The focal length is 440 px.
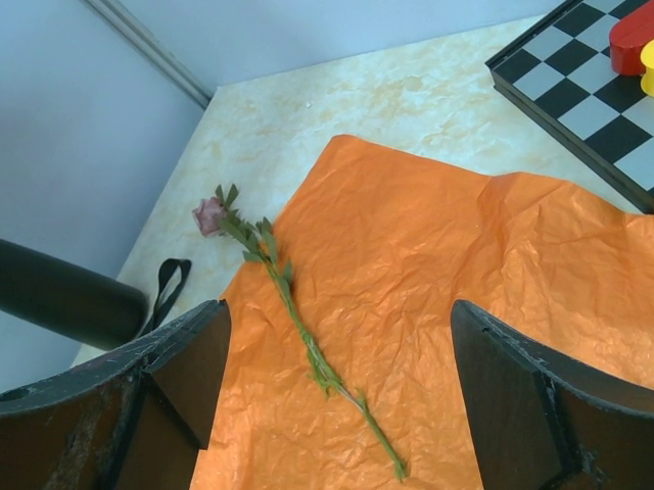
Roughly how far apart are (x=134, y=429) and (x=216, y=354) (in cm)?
5.1

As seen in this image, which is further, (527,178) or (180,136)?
(180,136)

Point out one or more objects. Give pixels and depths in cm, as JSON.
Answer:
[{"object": "vase", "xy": [48, 291], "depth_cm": 56.4}]

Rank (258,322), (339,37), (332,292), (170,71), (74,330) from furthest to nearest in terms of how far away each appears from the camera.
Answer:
(170,71) → (339,37) → (74,330) → (258,322) → (332,292)

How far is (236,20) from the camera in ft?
2.329

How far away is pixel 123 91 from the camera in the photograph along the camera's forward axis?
81.0cm

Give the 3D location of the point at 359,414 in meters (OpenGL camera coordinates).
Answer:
(0.030, -0.157, -0.404)

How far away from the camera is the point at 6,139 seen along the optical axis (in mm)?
680

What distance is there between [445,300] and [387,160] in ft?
0.684

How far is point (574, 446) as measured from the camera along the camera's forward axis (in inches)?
2.65

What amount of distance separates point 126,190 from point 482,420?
32.81 inches

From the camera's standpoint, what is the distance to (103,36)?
30.62 inches

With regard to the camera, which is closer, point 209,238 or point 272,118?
point 209,238

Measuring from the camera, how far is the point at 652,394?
0.235ft

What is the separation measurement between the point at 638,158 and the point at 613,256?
0.080 metres

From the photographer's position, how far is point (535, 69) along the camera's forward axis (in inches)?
16.89

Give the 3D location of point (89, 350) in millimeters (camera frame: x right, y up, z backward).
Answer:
(-376, -168, -713)

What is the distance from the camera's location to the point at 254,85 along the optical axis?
0.816m
